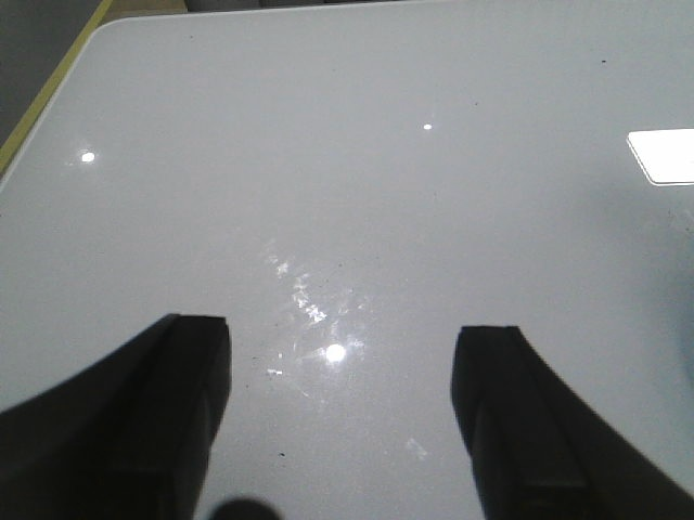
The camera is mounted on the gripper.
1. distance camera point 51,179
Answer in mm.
520 mm
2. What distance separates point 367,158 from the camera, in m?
0.512 m
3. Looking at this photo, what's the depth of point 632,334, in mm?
366 mm
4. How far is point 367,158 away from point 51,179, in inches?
12.1 in
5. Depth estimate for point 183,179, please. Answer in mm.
508 mm
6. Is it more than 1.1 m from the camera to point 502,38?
nope
